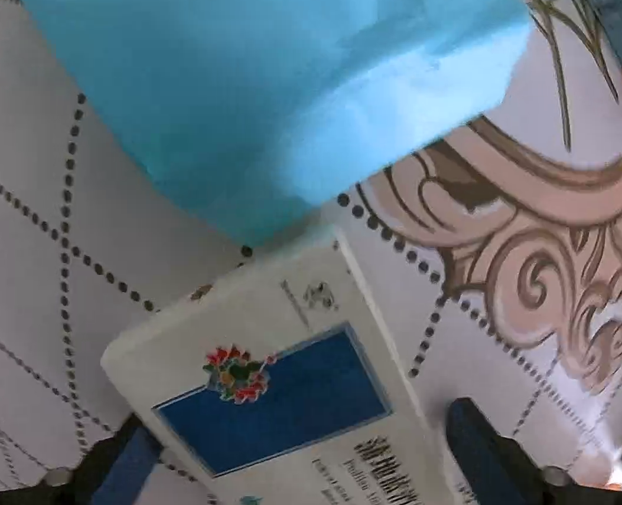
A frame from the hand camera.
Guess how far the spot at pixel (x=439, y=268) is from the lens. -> Looks like 3.8 in.
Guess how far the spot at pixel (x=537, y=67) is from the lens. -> Looks like 3.1 in.
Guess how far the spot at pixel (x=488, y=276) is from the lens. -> Looks like 3.9 in.
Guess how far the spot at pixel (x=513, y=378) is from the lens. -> Looks like 4.3 in.
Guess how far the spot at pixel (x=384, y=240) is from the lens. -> Looks like 3.8 in.
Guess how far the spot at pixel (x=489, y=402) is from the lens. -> Looks like 4.4 in.
